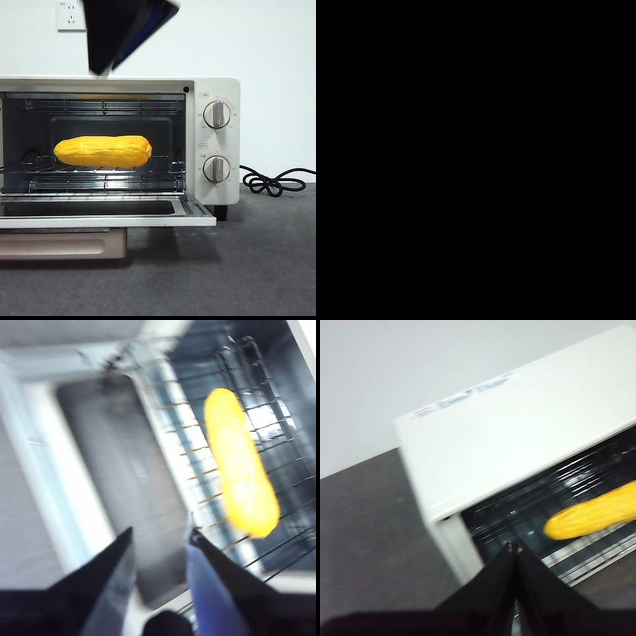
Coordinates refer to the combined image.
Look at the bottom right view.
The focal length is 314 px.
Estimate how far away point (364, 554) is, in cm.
52.5
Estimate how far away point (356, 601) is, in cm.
46.0
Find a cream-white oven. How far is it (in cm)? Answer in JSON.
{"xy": [565, 402], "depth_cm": 34.2}
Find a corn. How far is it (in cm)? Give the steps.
Location: (603, 509)
Edges: (598, 497), (607, 527)
Apparent size = √((607 - 598)² + (527 - 497)²) = 31 px
True size ≈ 3.5 cm
Distance from the camera = focal length · true size / apparent size = 314 · 3.5 / 31 = 35.5 cm
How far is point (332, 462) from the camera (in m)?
0.707
